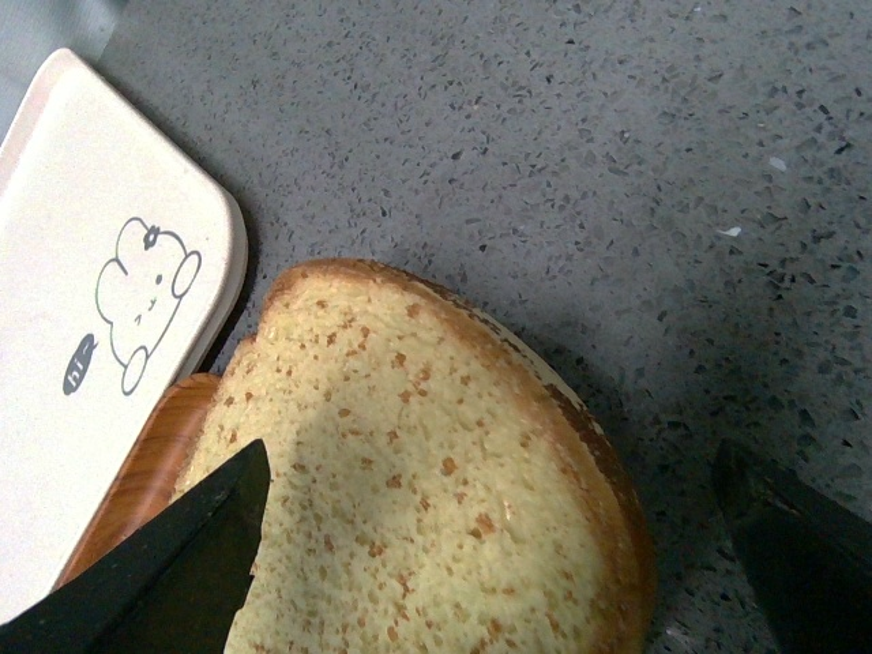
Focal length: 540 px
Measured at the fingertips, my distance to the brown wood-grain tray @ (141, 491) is 15.0cm.
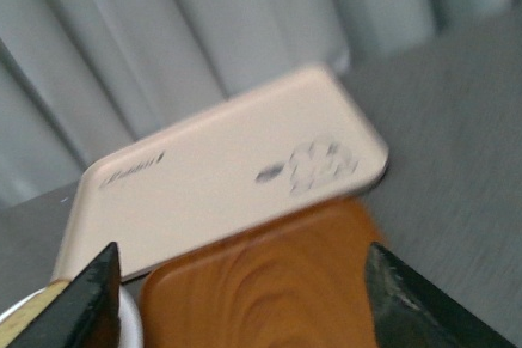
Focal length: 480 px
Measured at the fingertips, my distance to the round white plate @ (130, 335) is 31.4cm.
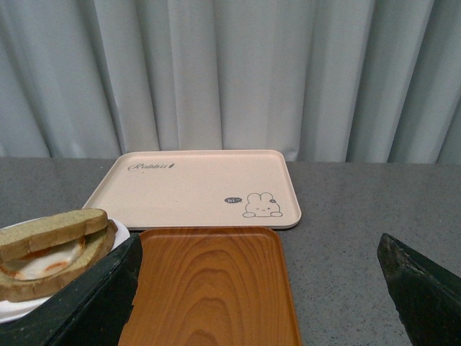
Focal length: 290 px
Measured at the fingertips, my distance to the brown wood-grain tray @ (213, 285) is 29.3cm.
